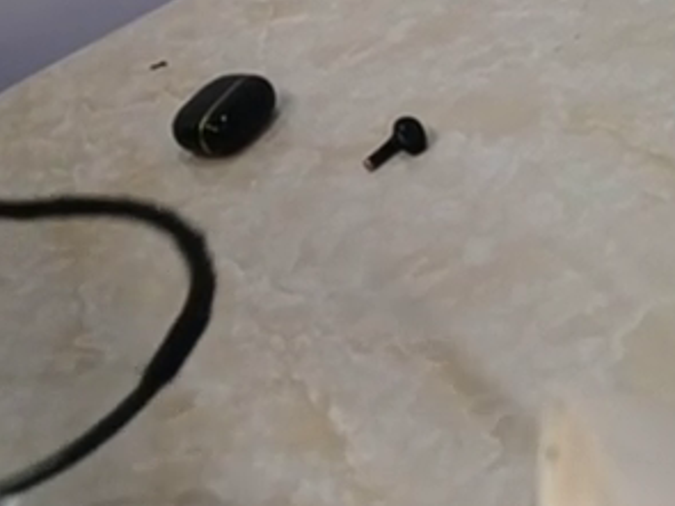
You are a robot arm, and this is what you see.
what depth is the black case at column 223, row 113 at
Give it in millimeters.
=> Approx. 578 millimeters.
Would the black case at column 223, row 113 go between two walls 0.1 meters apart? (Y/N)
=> Y.
